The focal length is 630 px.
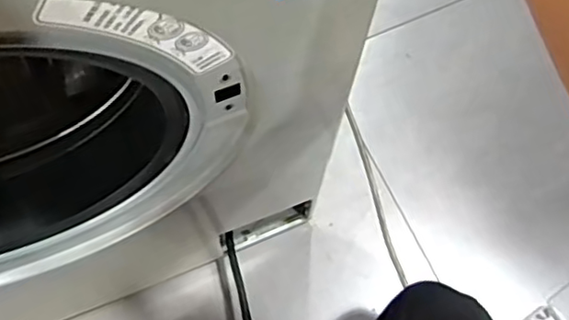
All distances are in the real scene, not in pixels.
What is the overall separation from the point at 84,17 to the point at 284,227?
1.948ft

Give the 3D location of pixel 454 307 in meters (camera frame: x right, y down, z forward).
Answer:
(0.173, 0.152, 0.642)

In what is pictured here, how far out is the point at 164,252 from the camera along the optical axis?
2.802 ft

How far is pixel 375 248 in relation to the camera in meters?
0.870

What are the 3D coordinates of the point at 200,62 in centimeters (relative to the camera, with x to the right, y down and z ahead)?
(-5.1, -5.8, 38.6)

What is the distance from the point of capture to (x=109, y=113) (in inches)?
23.87

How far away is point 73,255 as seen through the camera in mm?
592

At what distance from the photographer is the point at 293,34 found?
1.260 feet

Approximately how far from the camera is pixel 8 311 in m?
0.827

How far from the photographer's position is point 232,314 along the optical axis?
836 millimetres

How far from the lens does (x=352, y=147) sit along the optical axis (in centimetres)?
92.2

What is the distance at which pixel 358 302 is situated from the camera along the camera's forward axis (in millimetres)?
837

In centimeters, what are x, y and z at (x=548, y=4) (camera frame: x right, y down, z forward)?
(10.3, -6.0, 25.1)
